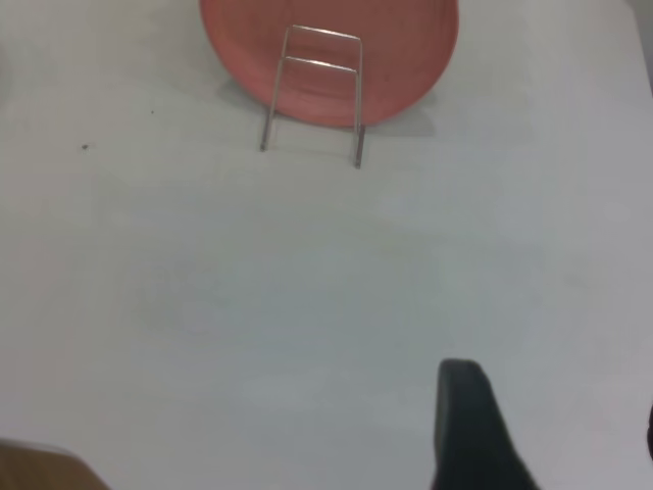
* **the plate rack seen at (321, 64) camera depth:** 21 inches
* **depth of the point at (46, 241):** 19 inches
* **farther from camera (the point at (341, 20) vs the point at (43, 389)):** the point at (341, 20)
* **sensor-to-salmon-pink plate seen at (408, 51) distance:** 21 inches
